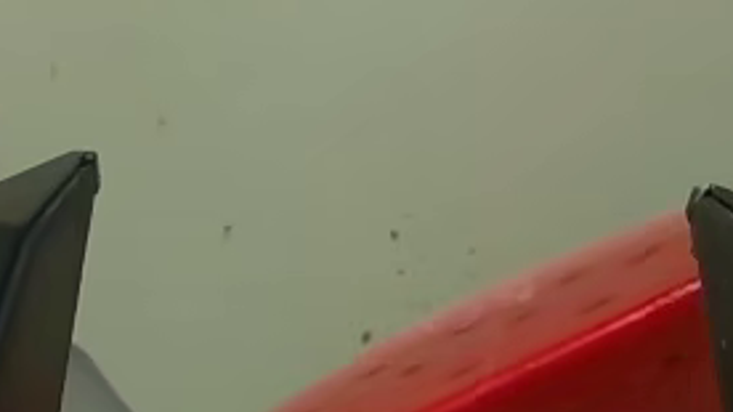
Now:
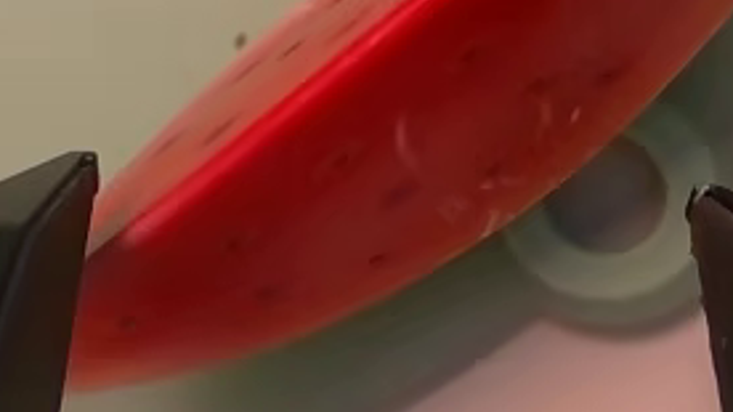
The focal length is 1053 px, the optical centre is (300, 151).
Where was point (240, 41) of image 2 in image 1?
[366, 337]
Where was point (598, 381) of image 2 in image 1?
out of view
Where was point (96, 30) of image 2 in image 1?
[251, 299]
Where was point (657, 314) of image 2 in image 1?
out of view
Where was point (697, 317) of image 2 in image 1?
out of view
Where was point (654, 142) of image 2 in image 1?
out of view
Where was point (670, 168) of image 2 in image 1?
out of view
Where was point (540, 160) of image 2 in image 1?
out of view
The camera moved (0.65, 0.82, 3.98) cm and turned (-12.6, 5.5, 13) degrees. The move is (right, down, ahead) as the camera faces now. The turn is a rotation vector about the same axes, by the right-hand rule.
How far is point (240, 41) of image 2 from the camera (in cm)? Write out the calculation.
Same point in image 1: (366, 337)
Lens distortion: small
With the camera's turn undone = (366, 337) rotated by (12.6, -5.5, -13) degrees = (279, 97)
Shift in y = 97 − 41 = 56 px
Pixels from centre = 97 − 151 = -54 px
Depth = (focal length × move down − pixels from centre × move ahead) ÷ shift = (1053 × 0.82 − (-54) × 3.98) ÷ 56 = (863.46 − (-214.92)) ÷ 56 = 1078.38 ÷ 56 = 19.3 cm
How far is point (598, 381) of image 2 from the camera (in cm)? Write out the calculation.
Same point in image 1: out of view, so can't triangulate
Depth ≈ 17.6 cm
